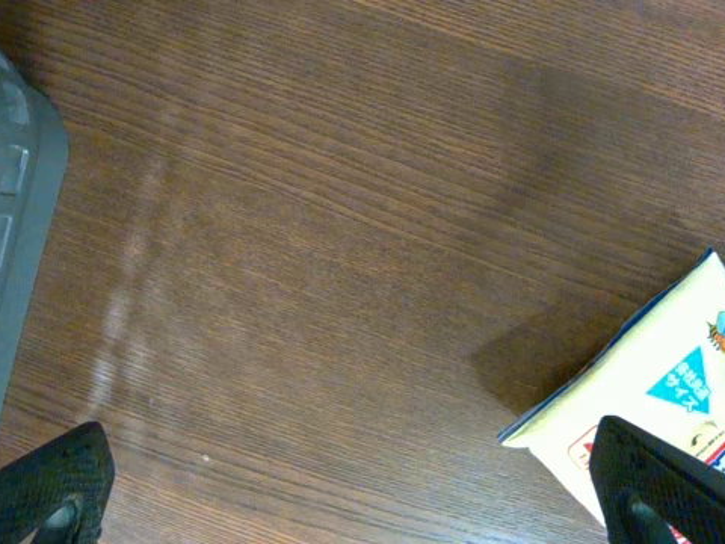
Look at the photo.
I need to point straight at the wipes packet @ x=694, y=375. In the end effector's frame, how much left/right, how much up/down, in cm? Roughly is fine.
right 15 centimeters, then down 7 centimeters
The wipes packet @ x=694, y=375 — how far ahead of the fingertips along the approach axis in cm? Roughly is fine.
11 centimeters
